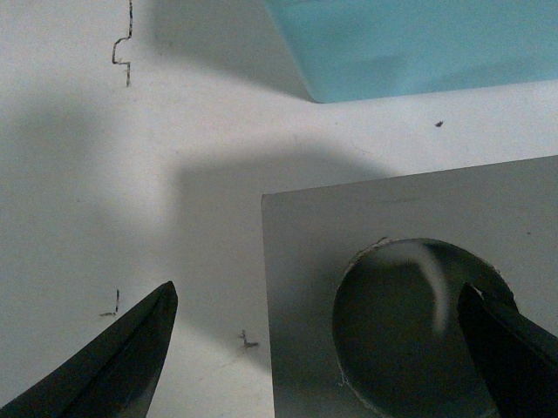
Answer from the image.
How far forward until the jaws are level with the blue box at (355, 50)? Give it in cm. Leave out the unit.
7.9
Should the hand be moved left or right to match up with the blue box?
right
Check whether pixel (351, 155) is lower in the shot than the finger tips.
no
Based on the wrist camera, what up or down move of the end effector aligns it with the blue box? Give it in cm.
up 5.7
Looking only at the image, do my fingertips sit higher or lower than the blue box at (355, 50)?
lower
